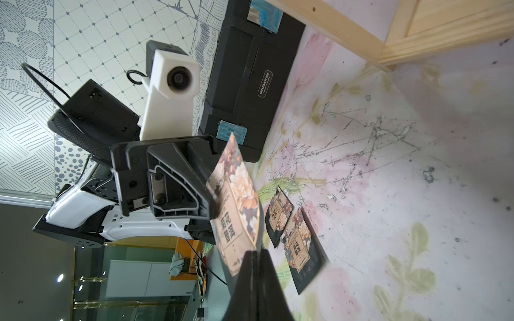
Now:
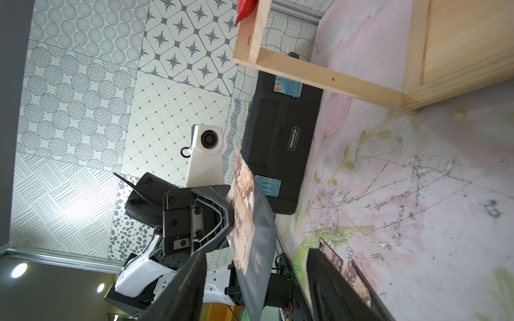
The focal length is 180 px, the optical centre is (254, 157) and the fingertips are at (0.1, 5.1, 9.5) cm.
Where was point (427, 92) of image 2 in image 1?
[409, 46]
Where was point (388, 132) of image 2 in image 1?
[359, 88]
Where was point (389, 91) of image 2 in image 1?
[371, 39]
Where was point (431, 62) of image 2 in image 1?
[424, 9]
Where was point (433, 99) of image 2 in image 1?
[413, 56]
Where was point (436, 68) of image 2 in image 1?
[427, 16]
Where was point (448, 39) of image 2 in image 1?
out of view
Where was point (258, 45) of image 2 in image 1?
out of view
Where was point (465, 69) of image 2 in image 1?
[455, 23]
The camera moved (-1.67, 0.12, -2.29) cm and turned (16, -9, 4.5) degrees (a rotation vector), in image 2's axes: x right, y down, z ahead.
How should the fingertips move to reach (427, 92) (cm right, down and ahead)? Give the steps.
Same point in image 1: (409, 46)
Lens distortion: small
Without the rotation = (409, 46) rotated by (-16, 9, -4.5) degrees = (430, 83)
Disparity in y = 83 − 92 = -9 px, too small to triangulate
Depth by eye ≈ 19.0 cm
Right of the camera ≈ 18.3 cm
Down from the camera ≈ -6.3 cm
From the fingertips = (right, down, depth) − fingertips = (18.3, -6.3, 19.0) − (0.1, 5.1, 9.5) = (18.2, -11.4, 9.5) cm
Would the fingertips close on that exact spot? no
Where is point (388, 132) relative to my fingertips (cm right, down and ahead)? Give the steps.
Same point in image 1: (359, 88)
Lens distortion: small
Without the rotation = (359, 88) rotated by (-16, 9, -4.5) degrees = (387, 128)
Disparity in y = 128 − 132 = -4 px, too small to triangulate
Depth by eye ≈ 25.7 cm
Right of the camera ≈ 19.2 cm
Down from the camera ≈ -3.3 cm
From the fingertips = (right, down, depth) − fingertips = (19.2, -3.3, 25.7) − (0.1, 5.1, 9.5) = (19.1, -8.4, 16.2) cm
Would the fingertips close on that exact spot? no
